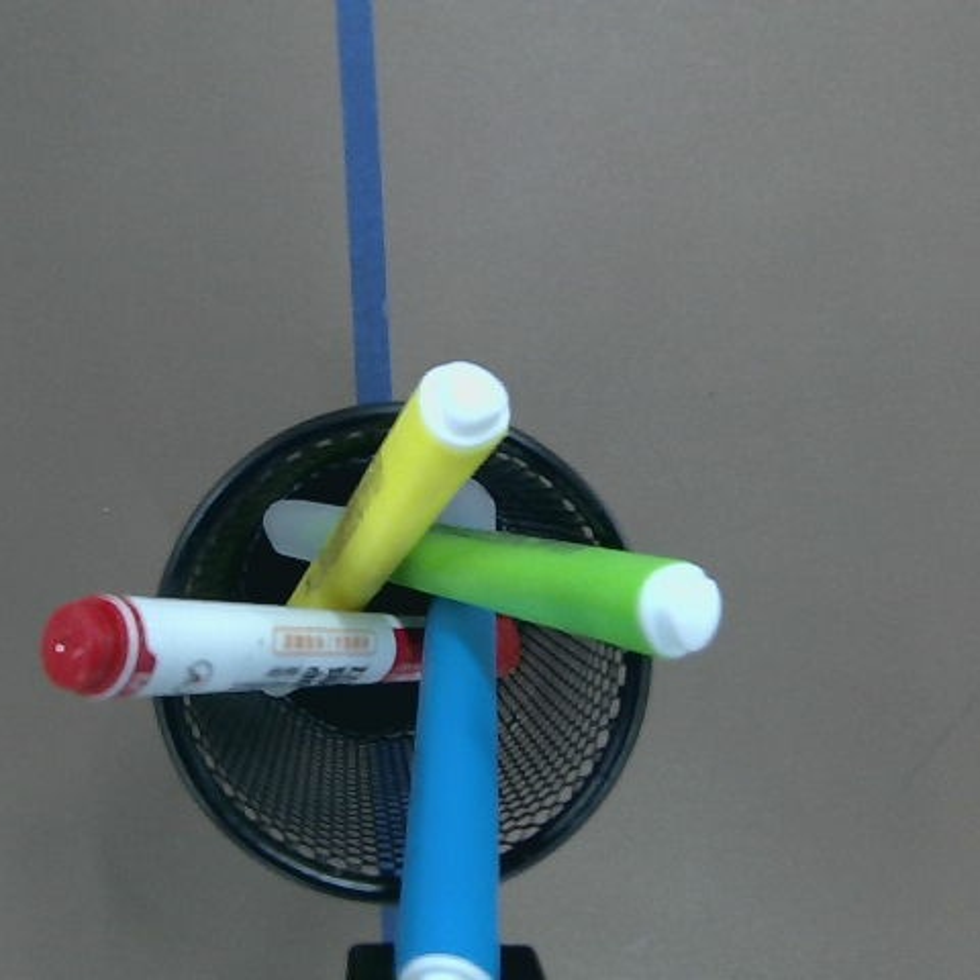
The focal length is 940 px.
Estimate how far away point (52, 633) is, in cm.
13.7
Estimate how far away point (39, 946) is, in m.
0.262
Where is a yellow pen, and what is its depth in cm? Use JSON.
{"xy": [452, 419], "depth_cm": 14.6}
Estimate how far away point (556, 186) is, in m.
0.265
